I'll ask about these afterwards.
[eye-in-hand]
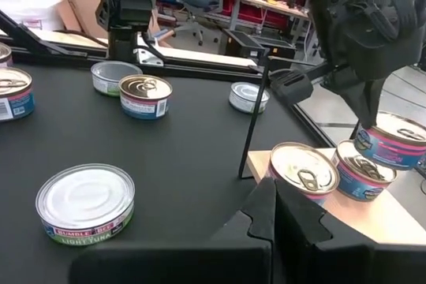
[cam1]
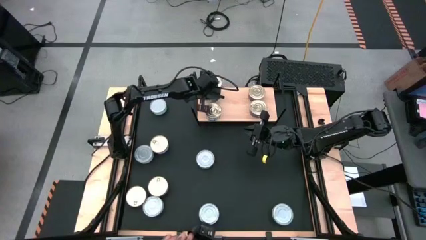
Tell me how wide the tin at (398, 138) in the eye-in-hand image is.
about 6.9 centimeters
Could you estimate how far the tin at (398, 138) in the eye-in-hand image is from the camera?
about 28.9 centimeters
